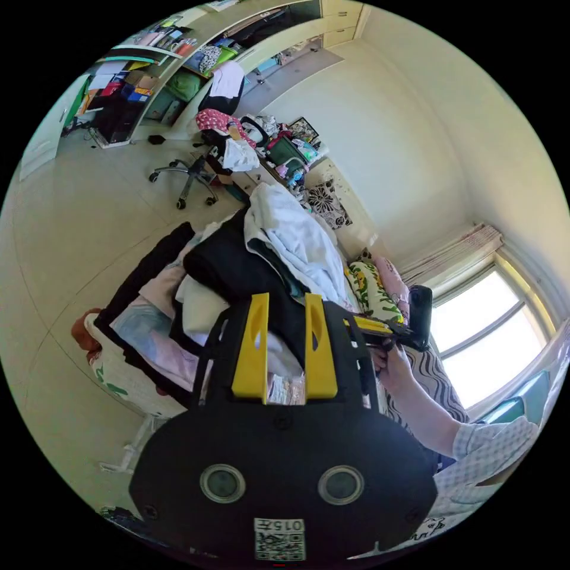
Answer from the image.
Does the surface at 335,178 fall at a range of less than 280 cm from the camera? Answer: Yes.
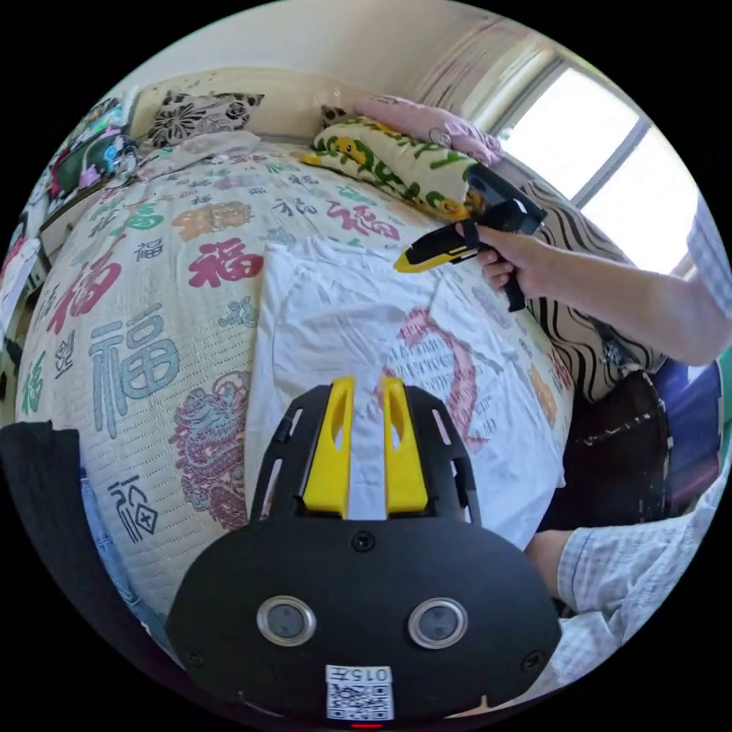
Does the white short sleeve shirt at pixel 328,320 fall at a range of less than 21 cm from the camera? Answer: No.
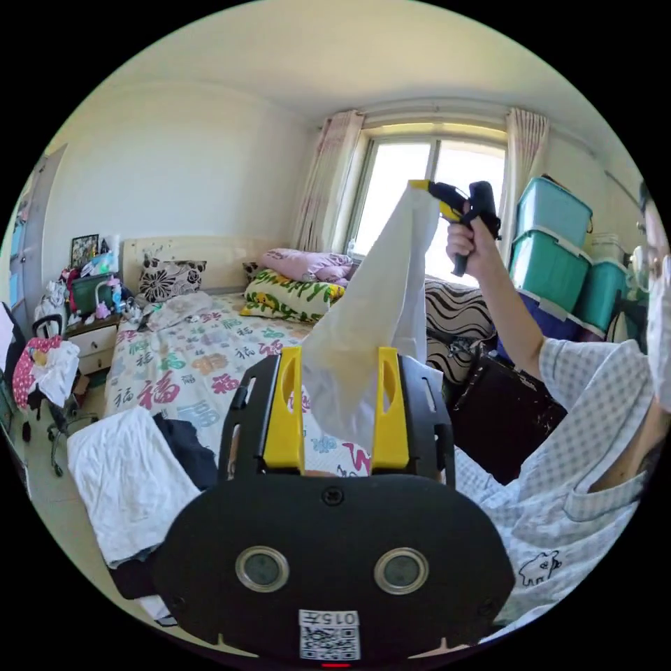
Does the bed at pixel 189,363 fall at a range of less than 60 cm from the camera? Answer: No.
